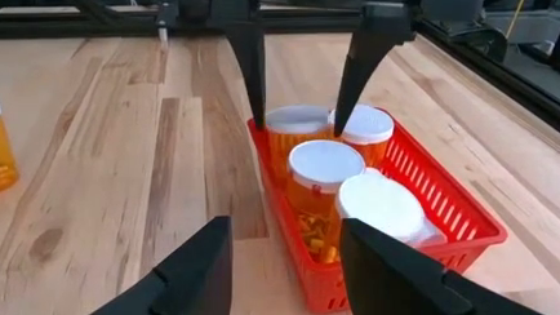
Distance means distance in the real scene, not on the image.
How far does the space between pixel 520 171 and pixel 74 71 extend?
0.506 metres

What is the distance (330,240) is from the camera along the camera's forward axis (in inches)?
9.14

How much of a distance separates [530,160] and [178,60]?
1.400 ft

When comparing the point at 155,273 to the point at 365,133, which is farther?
the point at 365,133

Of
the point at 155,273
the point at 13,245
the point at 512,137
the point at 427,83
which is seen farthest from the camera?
the point at 427,83

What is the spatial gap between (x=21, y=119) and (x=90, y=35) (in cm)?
26.6

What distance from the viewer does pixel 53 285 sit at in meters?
0.247

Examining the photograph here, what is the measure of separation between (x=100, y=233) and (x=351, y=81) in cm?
19.9

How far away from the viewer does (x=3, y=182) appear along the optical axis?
316mm

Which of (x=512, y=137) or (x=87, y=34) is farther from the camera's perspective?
(x=87, y=34)

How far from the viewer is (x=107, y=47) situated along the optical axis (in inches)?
23.49

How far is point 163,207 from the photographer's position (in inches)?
12.35

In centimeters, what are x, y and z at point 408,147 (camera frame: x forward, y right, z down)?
(30.0, 8.9, -0.7)

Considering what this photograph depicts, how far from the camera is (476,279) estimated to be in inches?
10.80

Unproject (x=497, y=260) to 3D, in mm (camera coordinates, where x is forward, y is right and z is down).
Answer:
(290, 146, 69)

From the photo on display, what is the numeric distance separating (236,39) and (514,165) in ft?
0.934

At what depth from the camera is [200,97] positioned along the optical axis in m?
0.474

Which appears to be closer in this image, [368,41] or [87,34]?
[368,41]

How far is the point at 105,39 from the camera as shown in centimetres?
62.1

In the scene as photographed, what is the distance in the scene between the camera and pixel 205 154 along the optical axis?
0.378 metres

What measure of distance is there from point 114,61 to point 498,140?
0.469 m

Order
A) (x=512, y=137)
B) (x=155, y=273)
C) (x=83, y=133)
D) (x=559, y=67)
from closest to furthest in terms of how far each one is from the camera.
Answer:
(x=155, y=273)
(x=83, y=133)
(x=512, y=137)
(x=559, y=67)

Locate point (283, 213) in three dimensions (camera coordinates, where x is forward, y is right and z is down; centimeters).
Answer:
(24.9, 0.1, 3.3)
